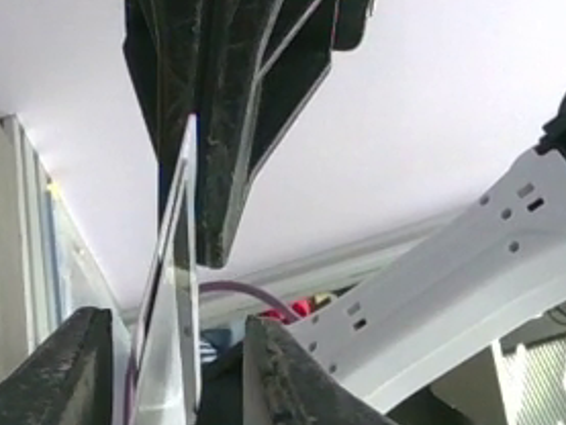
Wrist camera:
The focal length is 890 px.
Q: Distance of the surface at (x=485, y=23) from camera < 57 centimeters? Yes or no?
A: no
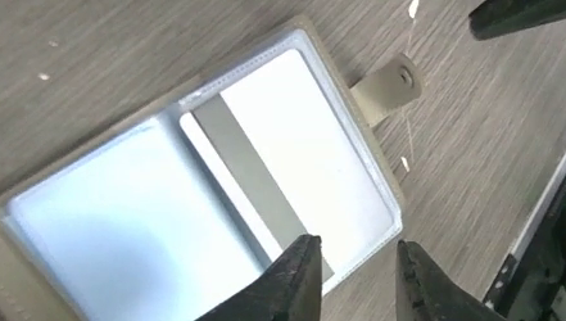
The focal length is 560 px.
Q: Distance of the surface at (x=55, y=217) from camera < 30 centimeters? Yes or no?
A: yes
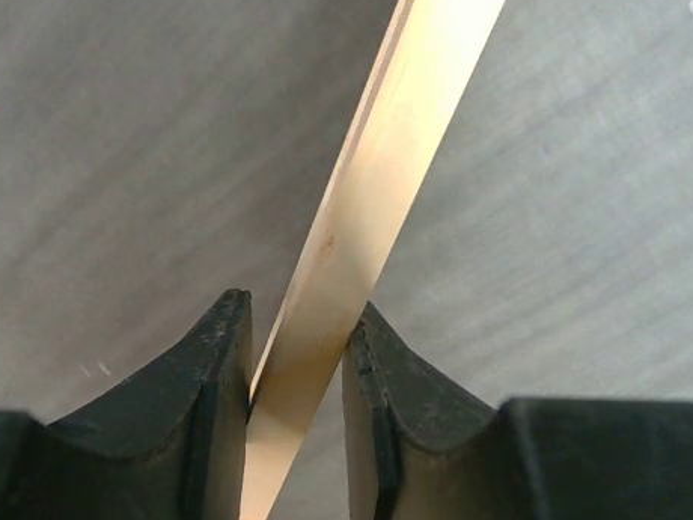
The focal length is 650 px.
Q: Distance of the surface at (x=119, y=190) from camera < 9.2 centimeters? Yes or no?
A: no
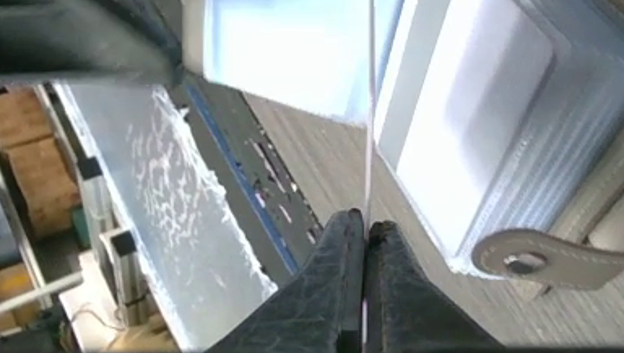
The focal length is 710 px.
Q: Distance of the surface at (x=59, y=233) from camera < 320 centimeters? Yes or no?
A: no
